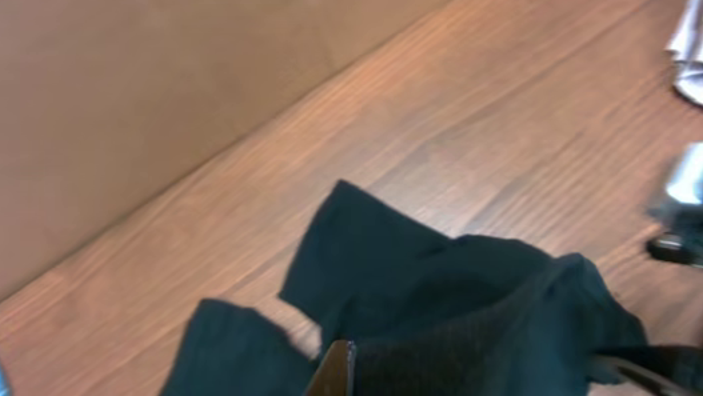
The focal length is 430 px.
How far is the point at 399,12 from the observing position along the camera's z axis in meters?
0.56

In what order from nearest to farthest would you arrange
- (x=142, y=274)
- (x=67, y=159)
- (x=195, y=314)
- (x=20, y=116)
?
(x=20, y=116) → (x=67, y=159) → (x=195, y=314) → (x=142, y=274)

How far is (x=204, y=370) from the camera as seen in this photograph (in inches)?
18.43

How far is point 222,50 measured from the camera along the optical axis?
44.7 centimetres

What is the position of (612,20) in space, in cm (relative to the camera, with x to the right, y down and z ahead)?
(32.7, -22.2, 53.4)

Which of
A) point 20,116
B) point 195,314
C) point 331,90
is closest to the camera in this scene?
point 20,116

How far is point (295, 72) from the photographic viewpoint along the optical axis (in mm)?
534

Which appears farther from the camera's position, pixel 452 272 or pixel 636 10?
pixel 636 10

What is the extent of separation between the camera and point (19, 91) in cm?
36.5

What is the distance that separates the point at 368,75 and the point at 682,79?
357 millimetres

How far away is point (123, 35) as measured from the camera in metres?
0.38

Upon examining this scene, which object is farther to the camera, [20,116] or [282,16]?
[282,16]

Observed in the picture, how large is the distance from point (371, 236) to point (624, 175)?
285 mm

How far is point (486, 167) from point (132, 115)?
38.3cm

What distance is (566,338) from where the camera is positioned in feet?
1.24

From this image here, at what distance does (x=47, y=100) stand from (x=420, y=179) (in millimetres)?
372

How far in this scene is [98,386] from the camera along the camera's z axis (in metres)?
0.48

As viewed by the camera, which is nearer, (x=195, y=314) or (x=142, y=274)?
(x=195, y=314)

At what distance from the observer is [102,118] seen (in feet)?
1.41

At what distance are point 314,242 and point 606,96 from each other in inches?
14.98

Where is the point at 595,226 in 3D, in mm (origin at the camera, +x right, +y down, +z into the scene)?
(258, 30, 448)

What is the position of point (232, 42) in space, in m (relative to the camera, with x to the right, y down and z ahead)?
(-0.120, -0.159, 0.447)

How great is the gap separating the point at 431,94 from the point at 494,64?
3.43 inches
